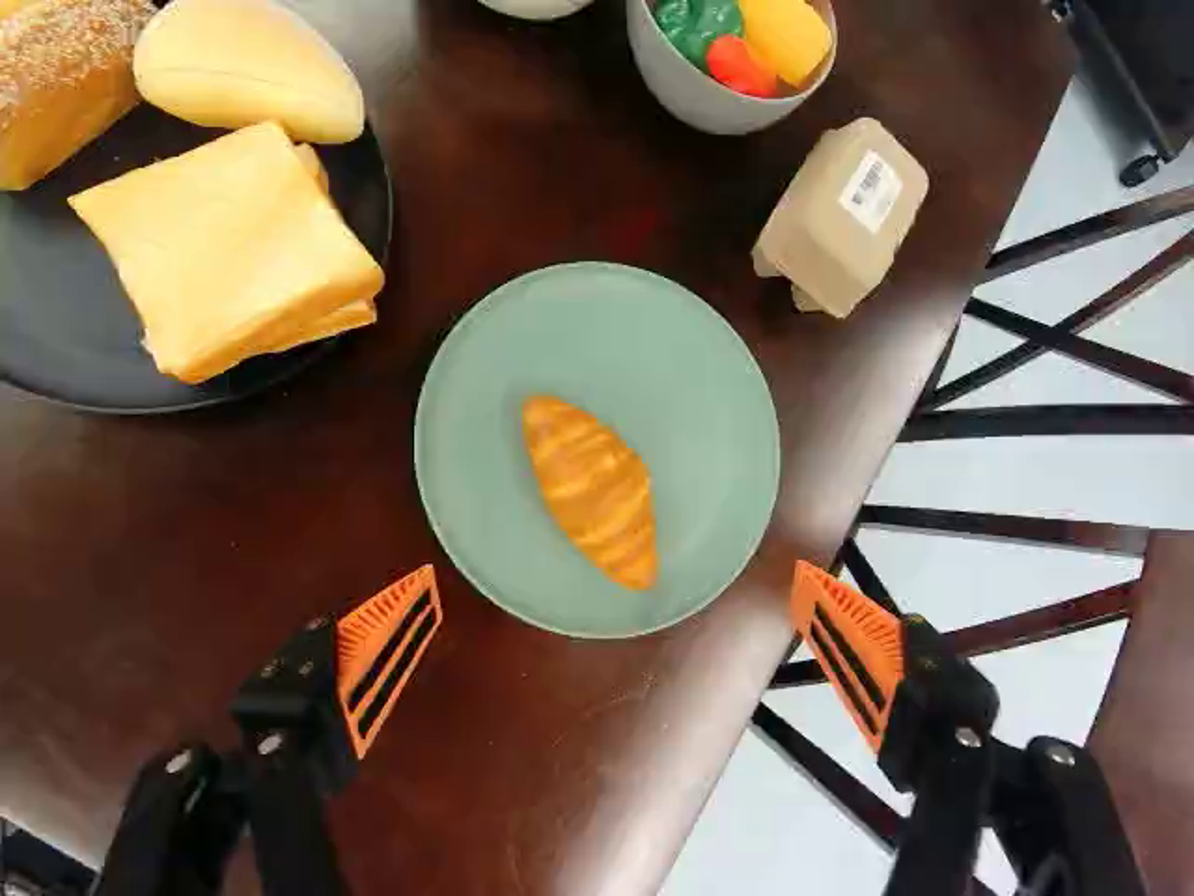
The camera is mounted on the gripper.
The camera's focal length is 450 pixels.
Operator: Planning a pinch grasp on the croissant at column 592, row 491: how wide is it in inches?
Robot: 2.6 in
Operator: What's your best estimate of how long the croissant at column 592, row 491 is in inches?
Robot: 4.7 in
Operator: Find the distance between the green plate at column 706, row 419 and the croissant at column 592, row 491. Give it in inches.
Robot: 4.5 in
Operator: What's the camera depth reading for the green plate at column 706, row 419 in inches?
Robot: 13.1 in
